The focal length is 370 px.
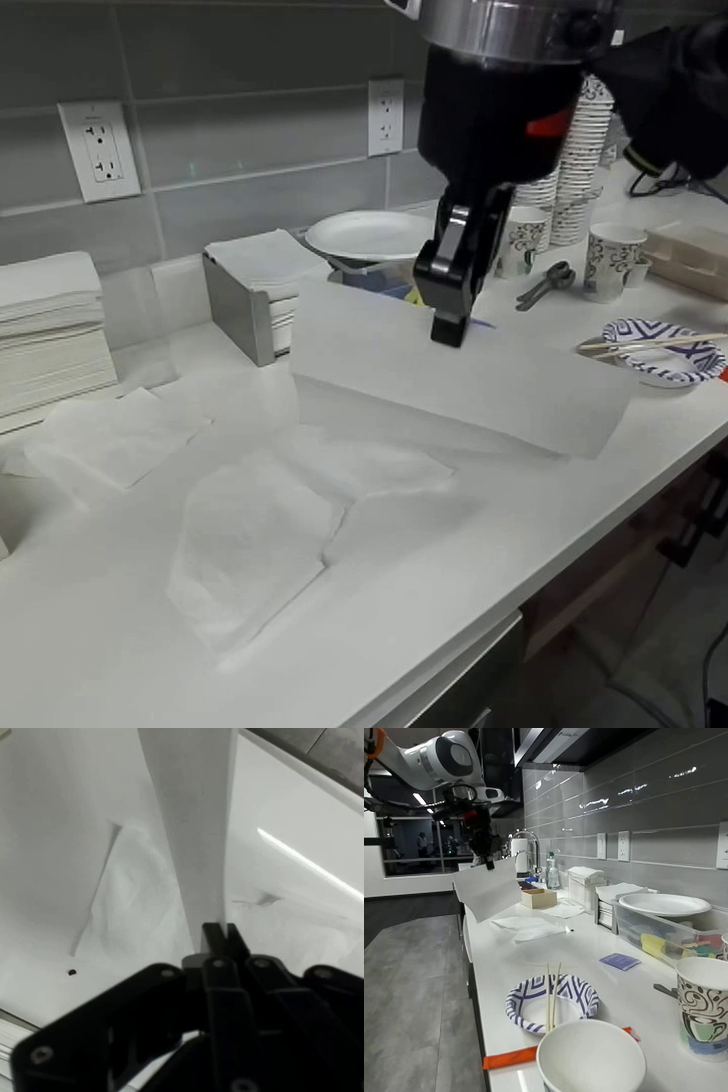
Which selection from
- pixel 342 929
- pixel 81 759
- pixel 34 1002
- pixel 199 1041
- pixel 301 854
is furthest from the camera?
pixel 34 1002

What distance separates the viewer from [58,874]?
1.299 ft

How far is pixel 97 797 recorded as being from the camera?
1.171 ft

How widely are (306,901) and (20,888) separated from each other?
31.1 centimetres

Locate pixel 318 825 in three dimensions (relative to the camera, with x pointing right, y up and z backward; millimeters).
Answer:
(127, 79, -362)

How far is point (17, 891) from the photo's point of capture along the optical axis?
1.342 feet

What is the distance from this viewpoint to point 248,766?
340mm

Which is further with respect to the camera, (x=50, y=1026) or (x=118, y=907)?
(x=118, y=907)

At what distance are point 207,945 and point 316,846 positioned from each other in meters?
0.26

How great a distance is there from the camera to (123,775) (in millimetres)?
347

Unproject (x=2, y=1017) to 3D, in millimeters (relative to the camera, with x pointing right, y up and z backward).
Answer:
(-243, -147, -484)

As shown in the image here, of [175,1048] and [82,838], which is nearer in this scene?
[175,1048]

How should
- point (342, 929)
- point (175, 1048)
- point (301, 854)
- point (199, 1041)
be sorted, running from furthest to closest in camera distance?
1. point (342, 929)
2. point (301, 854)
3. point (175, 1048)
4. point (199, 1041)

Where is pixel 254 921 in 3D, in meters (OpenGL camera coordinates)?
(0.078, -0.013, -0.410)

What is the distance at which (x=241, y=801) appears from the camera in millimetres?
354

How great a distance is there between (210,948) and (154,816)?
24.5 centimetres

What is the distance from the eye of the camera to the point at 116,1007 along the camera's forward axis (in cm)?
10.1

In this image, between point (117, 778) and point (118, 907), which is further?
point (118, 907)

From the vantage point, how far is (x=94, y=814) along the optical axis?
1.196 ft

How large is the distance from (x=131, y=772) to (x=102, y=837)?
2.80 inches

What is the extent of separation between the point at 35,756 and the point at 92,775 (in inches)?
2.19

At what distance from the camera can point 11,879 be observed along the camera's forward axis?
402mm

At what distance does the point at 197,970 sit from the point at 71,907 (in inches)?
12.31
